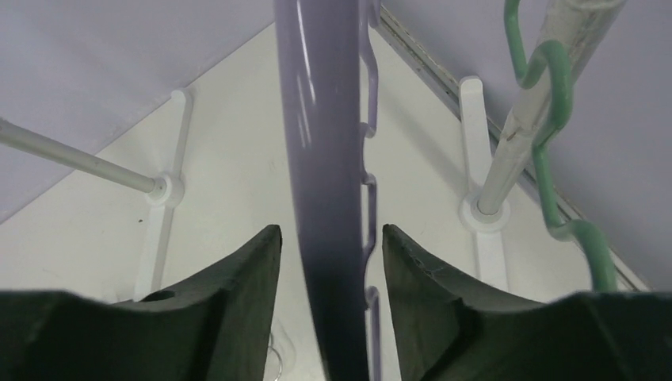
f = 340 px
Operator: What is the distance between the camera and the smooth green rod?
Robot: approximately 13.7 cm
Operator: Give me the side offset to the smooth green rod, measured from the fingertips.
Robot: 8.9 cm to the right
